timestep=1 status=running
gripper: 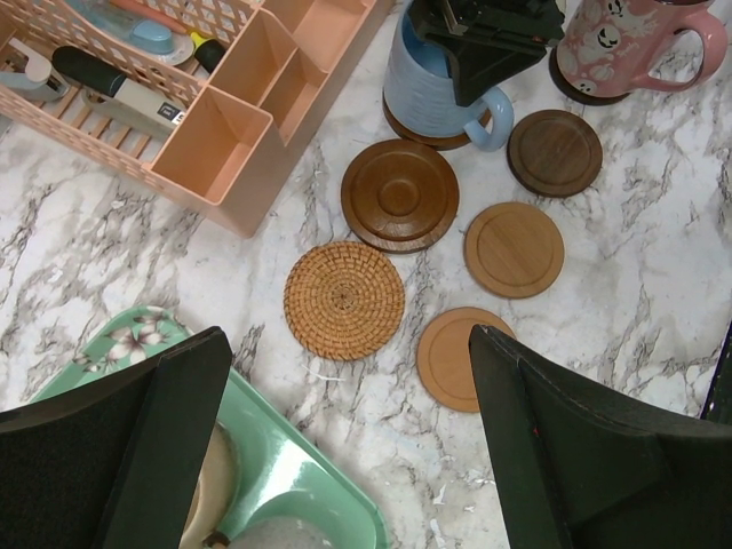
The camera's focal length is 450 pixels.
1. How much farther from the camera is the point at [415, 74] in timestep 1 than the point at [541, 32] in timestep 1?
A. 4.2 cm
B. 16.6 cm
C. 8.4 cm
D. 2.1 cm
C
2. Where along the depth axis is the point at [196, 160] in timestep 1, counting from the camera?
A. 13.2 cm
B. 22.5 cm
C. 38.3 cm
C
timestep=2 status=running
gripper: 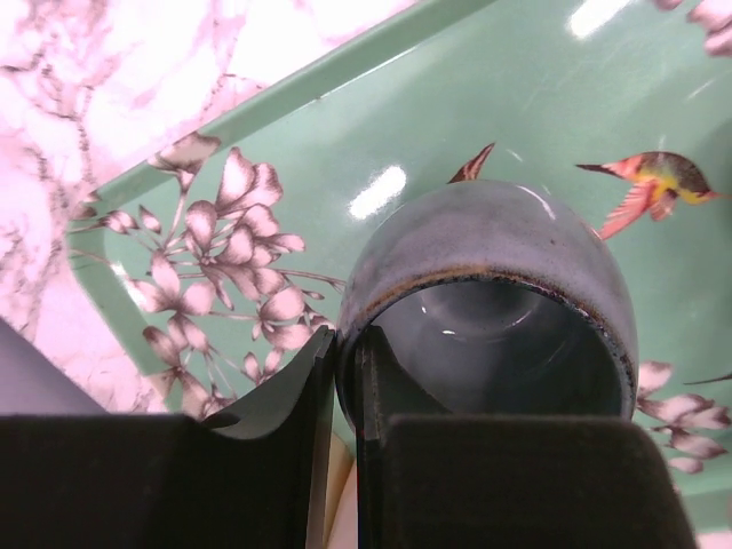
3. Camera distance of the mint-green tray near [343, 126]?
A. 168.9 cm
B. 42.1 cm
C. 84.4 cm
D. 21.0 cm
D
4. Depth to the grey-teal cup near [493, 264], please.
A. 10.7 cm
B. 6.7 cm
A
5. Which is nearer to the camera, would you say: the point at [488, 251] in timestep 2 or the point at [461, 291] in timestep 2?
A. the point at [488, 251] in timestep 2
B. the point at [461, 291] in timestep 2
A
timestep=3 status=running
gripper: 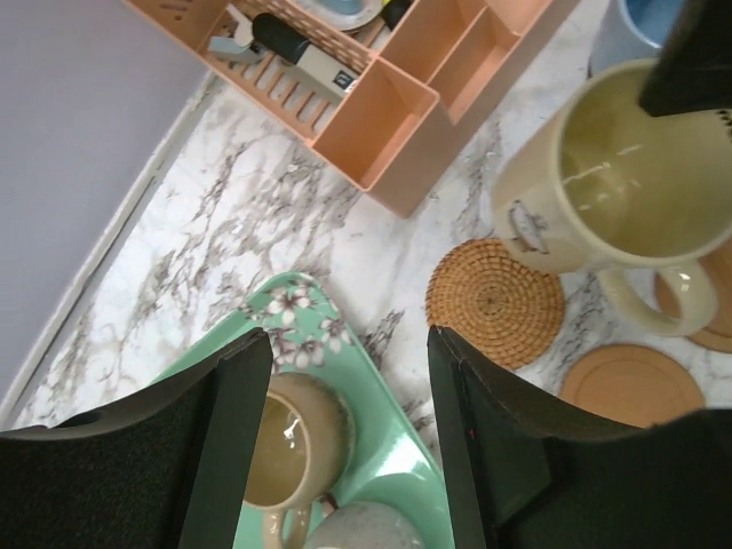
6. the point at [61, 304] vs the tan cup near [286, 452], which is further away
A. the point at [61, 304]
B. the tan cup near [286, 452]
A
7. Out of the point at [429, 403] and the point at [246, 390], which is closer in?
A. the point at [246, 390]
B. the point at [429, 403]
A
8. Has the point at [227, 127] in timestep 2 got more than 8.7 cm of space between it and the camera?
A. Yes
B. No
A
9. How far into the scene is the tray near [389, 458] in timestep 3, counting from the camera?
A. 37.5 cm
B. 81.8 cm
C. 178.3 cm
A
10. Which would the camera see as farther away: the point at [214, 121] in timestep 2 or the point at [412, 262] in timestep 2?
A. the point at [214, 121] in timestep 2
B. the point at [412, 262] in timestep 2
A
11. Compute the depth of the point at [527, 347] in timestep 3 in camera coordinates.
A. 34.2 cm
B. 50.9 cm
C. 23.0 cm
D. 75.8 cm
A
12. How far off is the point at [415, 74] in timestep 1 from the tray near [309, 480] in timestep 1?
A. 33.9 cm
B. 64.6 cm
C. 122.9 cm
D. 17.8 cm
A
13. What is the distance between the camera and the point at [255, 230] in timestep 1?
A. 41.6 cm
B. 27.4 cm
A
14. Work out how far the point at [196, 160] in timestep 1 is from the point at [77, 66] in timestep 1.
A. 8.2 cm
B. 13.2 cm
B
